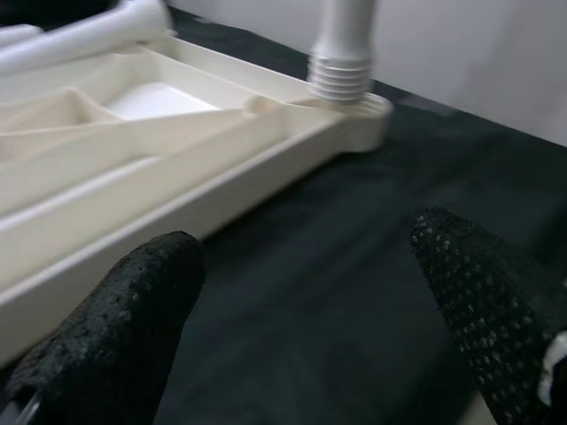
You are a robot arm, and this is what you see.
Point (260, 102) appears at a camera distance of thirty centimetres.
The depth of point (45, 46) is thirty-five centimetres.
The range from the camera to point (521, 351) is six centimetres.
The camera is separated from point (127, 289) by seven centimetres.
